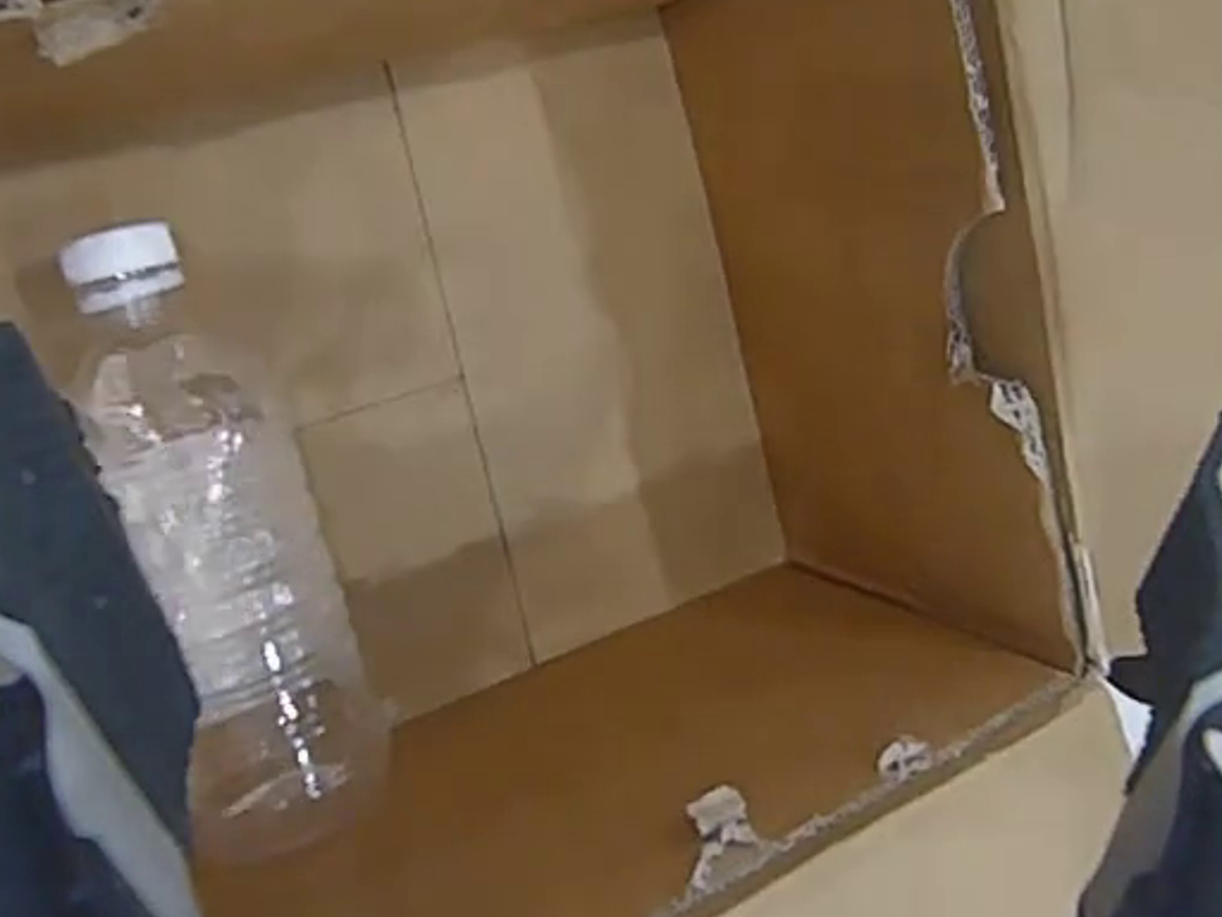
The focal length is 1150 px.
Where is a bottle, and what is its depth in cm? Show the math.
Position in the image: (211, 543)
Edges: (117, 226), (312, 841)
Size in pixels = sqrt((312 - 117)^2 + (841 - 226)^2) = 645 px
Real size ≈ 18.6 cm
Distance from the camera = focal length * real size / size in pixels = 1150 * 18.6 / 645 = 33.2 cm
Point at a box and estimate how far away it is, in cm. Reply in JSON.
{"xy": [681, 242], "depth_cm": 43.8}
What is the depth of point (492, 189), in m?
0.403
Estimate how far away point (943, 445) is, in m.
0.357
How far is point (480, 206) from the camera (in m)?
0.402
